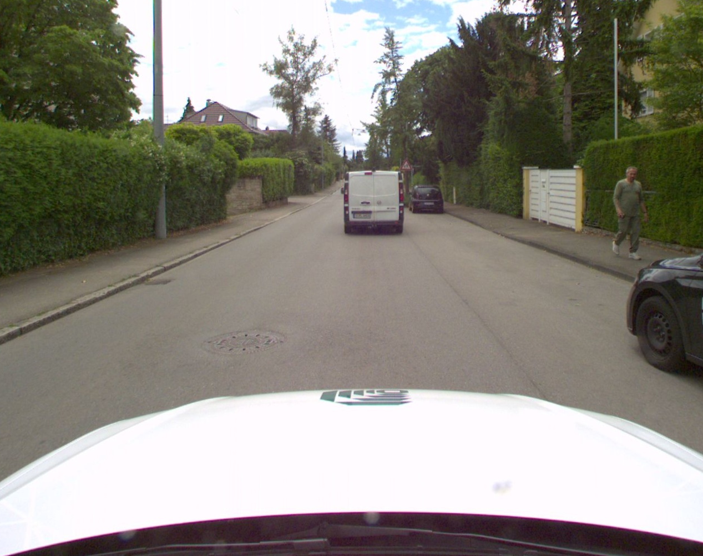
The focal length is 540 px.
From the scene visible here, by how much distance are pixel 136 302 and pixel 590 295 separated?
6.21m

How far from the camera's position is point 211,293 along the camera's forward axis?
798cm

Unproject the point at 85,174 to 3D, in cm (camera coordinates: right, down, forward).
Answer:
(-518, -200, 1036)

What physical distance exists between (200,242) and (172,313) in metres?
7.82

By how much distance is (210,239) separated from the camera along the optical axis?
50.5 feet

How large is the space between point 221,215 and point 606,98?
29890 mm

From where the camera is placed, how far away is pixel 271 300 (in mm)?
7171

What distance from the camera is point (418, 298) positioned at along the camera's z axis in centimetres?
716

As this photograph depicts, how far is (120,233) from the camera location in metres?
12.8

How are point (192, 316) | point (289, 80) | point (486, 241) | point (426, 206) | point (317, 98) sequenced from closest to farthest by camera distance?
point (192, 316), point (486, 241), point (426, 206), point (289, 80), point (317, 98)

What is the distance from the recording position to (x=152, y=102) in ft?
46.2

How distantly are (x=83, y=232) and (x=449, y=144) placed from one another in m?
23.2

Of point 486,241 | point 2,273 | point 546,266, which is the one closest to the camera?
point 2,273

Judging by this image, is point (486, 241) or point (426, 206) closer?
point (486, 241)

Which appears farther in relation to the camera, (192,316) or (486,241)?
(486,241)

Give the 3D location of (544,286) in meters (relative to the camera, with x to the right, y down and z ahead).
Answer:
(2.83, 0.09, 8.00)

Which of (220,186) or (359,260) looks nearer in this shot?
(359,260)

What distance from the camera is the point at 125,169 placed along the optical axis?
1191 centimetres

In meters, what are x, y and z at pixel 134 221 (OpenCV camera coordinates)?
(-5.36, -1.40, 13.32)

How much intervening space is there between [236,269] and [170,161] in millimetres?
6089

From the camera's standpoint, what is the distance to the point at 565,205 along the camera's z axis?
55.6ft

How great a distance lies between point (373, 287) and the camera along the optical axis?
8026mm

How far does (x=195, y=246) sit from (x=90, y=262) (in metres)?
3.13
